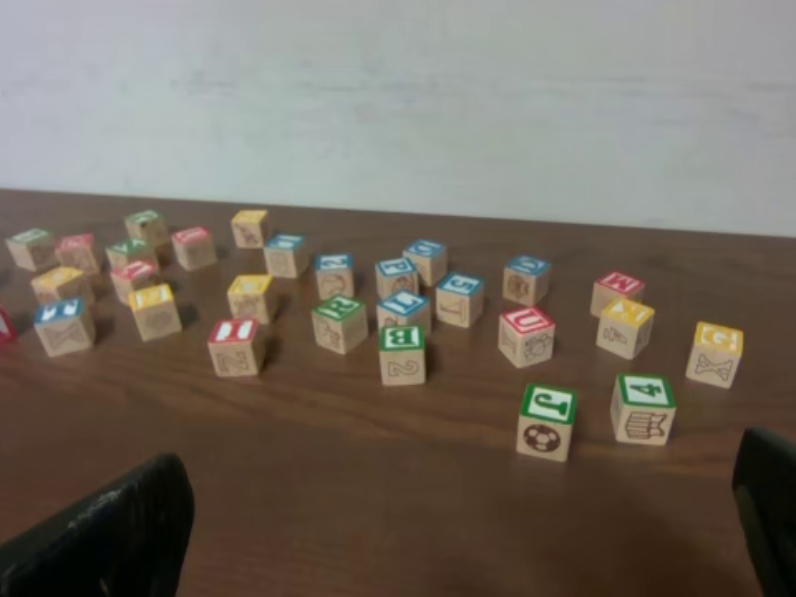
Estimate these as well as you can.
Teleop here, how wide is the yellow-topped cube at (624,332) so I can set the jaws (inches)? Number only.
1.5

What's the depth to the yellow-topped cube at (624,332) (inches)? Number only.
15.4

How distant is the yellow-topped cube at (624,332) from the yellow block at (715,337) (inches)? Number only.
2.4

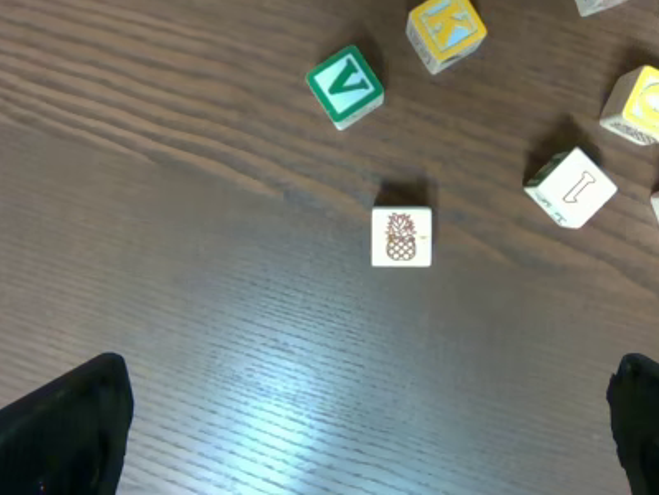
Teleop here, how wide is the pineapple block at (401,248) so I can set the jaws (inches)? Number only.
1.1

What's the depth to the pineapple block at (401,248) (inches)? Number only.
10.7

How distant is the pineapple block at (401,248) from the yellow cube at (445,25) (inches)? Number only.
4.5

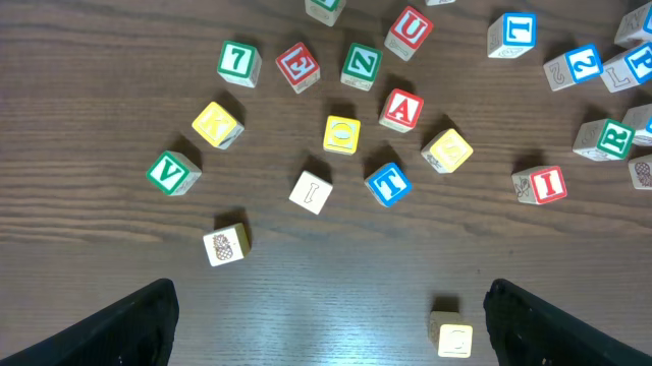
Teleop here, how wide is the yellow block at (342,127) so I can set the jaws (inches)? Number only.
1.2

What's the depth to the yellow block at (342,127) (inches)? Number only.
11.7

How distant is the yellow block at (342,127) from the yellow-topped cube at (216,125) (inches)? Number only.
4.4

